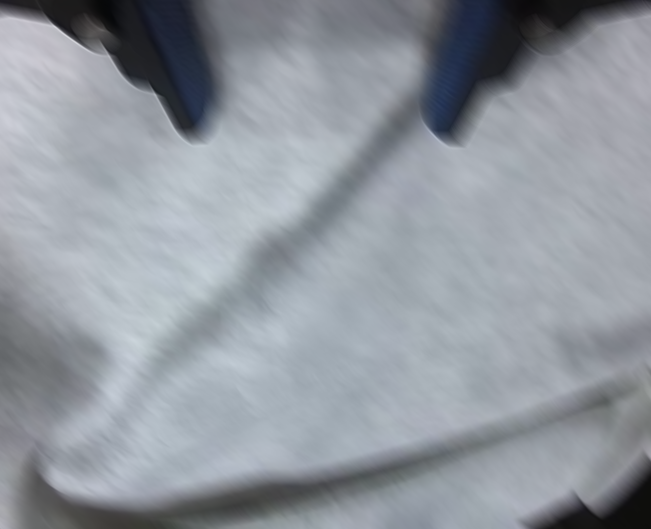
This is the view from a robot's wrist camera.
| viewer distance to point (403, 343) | 0.182m |
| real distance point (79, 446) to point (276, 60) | 0.167m |
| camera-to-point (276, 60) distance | 0.118m |
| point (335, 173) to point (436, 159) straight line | 0.031m |
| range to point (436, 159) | 0.136m |
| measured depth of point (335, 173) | 0.143m |
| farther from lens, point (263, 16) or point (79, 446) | Point (79, 446) |
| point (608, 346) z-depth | 0.242m |
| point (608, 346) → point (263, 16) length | 0.253m |
